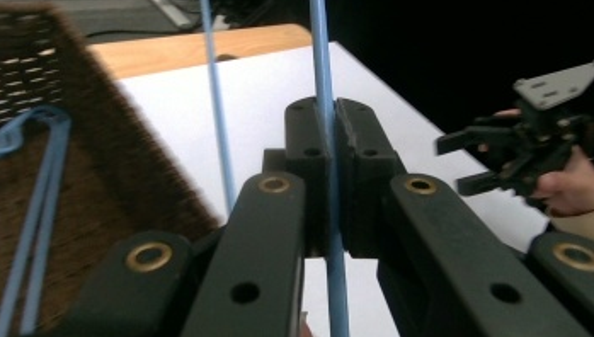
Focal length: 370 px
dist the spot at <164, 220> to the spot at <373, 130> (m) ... 0.214
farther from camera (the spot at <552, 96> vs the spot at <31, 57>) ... spot at <552, 96>
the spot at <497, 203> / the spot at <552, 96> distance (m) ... 0.249
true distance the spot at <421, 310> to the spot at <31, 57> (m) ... 0.368
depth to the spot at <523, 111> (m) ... 0.382
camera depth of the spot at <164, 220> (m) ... 0.271
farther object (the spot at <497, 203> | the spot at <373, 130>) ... spot at <497, 203>
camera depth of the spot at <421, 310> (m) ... 0.071
